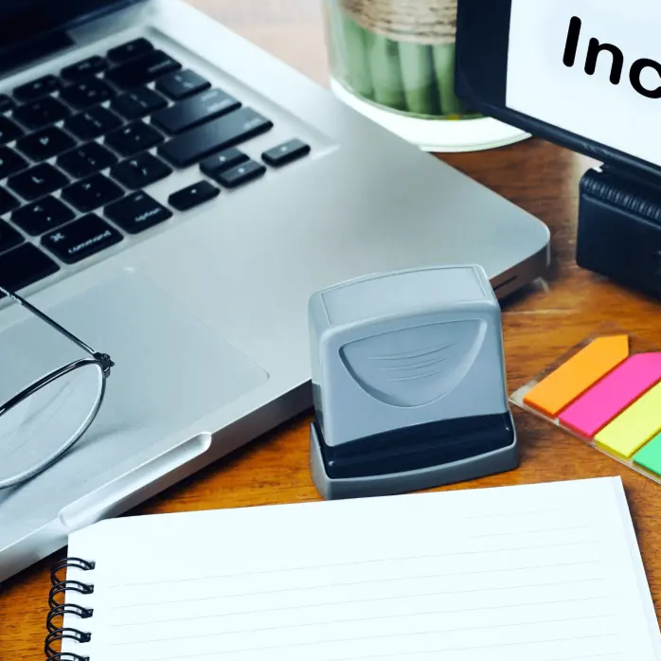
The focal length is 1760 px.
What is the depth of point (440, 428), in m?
0.490
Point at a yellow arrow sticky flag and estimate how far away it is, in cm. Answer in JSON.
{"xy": [650, 414], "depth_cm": 51.1}
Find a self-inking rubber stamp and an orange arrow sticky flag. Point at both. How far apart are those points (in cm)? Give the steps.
Self-inking rubber stamp: pixel (407, 382), depth ~ 48.0 cm
Orange arrow sticky flag: pixel (578, 374), depth ~ 52.5 cm
Gap across the image ~ 4.8 cm
Depth gap = 52.5 - 48.0 = 4.5 cm
Total distance = sqrt(gap across the image**2 + depth gap**2) = sqrt(4.8**2 + 4.5**2) = 6.6 cm
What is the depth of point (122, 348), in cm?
51.6
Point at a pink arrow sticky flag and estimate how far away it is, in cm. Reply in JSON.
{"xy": [614, 393], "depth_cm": 51.8}
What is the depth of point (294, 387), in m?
0.503
